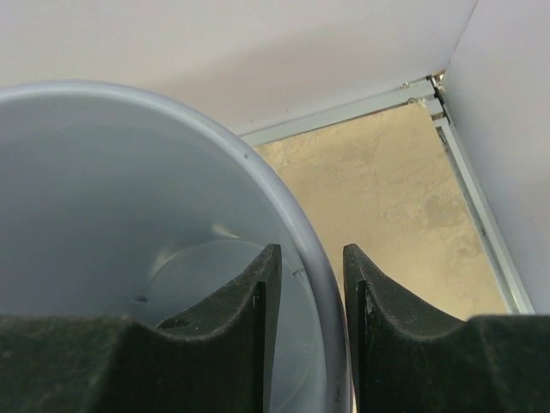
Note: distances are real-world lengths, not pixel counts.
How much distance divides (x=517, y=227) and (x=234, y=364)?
457 mm

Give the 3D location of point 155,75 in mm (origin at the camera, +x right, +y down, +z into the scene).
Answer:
(-116, -128, 376)

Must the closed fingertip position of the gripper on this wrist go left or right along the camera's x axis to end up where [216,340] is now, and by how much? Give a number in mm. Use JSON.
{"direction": "left", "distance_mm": 23}

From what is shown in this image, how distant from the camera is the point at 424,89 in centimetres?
49.0

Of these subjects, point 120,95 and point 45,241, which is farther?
point 45,241

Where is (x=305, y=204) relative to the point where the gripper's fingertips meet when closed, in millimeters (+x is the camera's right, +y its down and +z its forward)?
(24, -20, 314)

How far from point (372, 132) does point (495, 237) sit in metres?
0.201

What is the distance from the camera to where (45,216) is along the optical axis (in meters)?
0.203

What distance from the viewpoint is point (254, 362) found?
8.3cm

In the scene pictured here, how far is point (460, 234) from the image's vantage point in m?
0.421

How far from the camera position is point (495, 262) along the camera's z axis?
423mm

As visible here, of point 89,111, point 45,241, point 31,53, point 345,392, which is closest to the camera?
point 345,392

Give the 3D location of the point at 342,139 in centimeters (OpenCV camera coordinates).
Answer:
(8.8, -8.6, 47.7)

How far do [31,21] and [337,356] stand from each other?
332mm

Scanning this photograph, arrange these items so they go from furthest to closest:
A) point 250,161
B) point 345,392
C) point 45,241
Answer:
point 45,241, point 250,161, point 345,392

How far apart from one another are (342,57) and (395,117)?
4.48 inches

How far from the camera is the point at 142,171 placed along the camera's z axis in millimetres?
191

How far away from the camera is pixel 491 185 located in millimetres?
440

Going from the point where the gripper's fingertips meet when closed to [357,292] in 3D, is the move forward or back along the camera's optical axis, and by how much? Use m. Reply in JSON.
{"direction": "back", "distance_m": 0.052}

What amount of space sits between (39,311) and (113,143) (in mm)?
115

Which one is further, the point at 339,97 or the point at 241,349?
the point at 339,97

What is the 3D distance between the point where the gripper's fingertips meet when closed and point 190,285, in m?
0.115

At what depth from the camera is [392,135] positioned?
1.534ft

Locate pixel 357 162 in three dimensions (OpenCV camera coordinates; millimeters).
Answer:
(105, -56, 466)

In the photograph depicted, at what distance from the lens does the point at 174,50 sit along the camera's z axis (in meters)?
0.353

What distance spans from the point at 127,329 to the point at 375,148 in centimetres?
46.1
